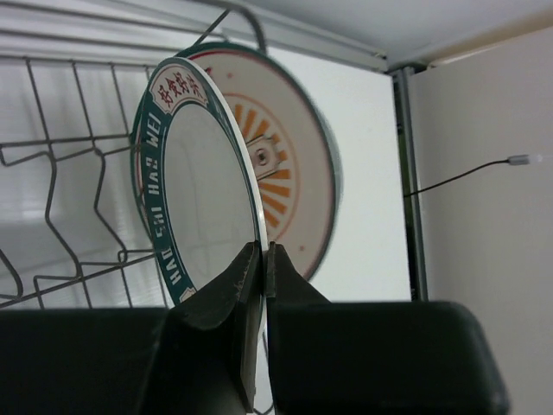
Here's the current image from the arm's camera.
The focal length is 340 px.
The blue-rimmed plate at 203,199 vs the orange-patterned plate at 281,164, which is nearer the lens?
=> blue-rimmed plate
Given the surface at 22,166 and the surface at 138,72, return the one farther from the camera.
=> surface at 138,72
The surface at 356,225 — depth (cm)? Digits only.
=> 55.6
Of the surface at 214,106 and the surface at 427,277, which is a longer way from the camera?
=> surface at 427,277
Estimate how far from the lens the surface at 350,160 is. I need it in cm. Digits only.
=> 54.8
Along the viewing direction, how far away is the surface at 370,172 (cm)? Digits only.
=> 58.9
